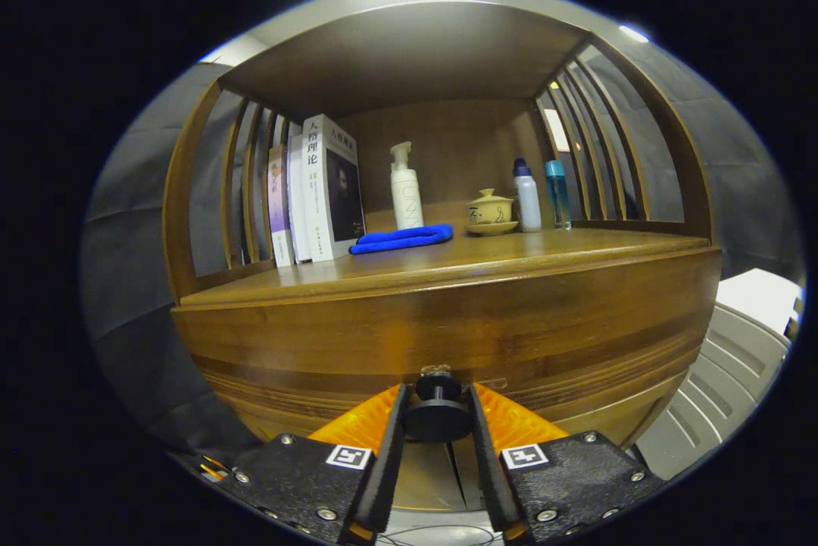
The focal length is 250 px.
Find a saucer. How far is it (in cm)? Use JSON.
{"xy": [492, 230], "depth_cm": 37.0}
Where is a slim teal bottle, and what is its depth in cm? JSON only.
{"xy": [557, 194], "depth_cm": 38.0}
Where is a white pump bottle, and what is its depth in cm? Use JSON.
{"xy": [406, 189], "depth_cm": 36.7}
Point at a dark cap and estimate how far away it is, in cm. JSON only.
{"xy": [521, 169], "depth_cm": 34.9}
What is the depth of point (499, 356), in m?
0.142
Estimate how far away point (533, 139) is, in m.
0.425
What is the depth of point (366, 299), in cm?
14.1
